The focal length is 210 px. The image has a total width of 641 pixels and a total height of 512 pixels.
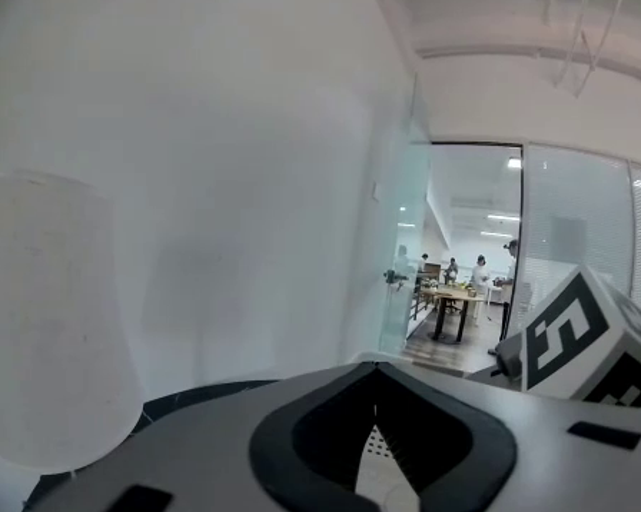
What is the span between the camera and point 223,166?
47.2cm

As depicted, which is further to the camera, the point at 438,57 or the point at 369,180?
the point at 438,57

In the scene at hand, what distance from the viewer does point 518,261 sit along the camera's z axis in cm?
127.6

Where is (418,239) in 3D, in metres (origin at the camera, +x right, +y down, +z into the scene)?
(0.791, -0.137, 1.629)

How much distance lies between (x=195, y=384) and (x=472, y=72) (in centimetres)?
304.0

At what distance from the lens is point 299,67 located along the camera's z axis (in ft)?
1.854

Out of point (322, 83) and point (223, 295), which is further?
point (322, 83)

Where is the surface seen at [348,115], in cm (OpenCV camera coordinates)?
(9.2, -58.9, 80.6)

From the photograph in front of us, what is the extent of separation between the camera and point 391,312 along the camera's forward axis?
1.166 metres

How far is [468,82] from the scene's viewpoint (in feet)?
4.918

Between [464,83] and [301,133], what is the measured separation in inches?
87.10

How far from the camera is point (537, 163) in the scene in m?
1.170

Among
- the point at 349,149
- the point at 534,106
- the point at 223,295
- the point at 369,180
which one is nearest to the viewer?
the point at 223,295

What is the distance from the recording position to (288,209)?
0.648 m

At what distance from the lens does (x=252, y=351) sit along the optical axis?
0.589m

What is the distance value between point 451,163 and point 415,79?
1.227 metres

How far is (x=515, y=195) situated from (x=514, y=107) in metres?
0.903

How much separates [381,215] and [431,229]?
2.447 metres

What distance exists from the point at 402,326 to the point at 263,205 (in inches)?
54.60

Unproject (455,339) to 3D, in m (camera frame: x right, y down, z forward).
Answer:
(2.016, 1.325, 2.757)

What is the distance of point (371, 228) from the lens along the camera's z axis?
43.23 inches

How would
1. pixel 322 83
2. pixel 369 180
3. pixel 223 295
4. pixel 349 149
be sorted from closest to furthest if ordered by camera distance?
pixel 223 295 → pixel 322 83 → pixel 349 149 → pixel 369 180
